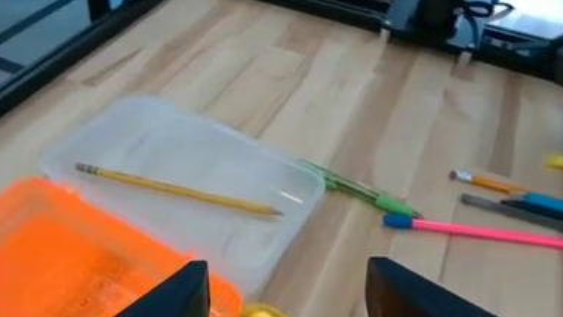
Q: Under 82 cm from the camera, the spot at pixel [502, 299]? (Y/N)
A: Y
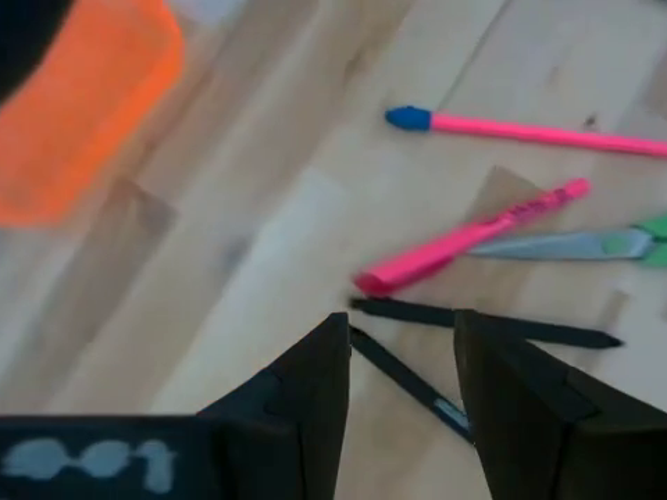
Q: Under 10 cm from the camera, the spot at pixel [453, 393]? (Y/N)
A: N
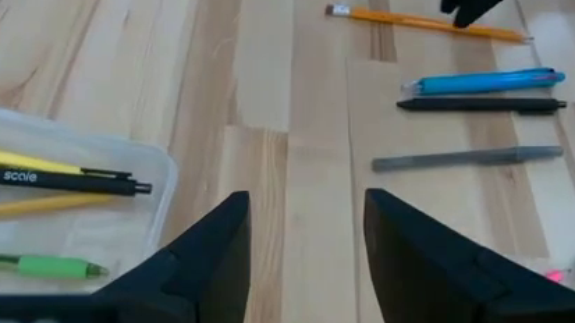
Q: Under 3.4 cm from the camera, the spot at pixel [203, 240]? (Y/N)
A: N
